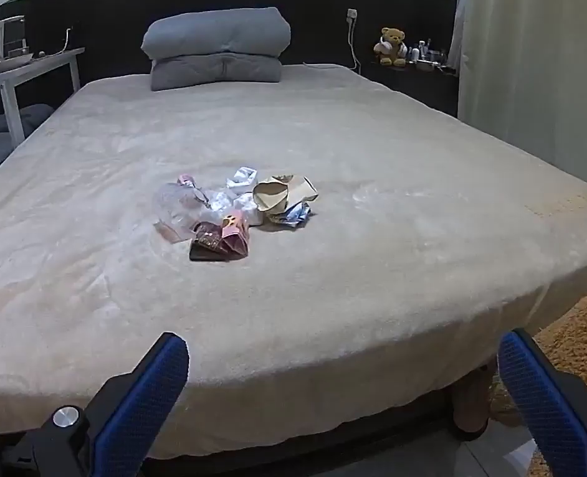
> How far into the scene is the spot at (416, 41), counting from the camera?
Approximately 220.6 centimetres.
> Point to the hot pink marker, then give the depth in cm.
The camera can't see the hot pink marker from here.
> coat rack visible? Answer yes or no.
no
> Please tell me the depth of the spot at (134, 289) as seen from the camera.
Depth: 43.7 centimetres.
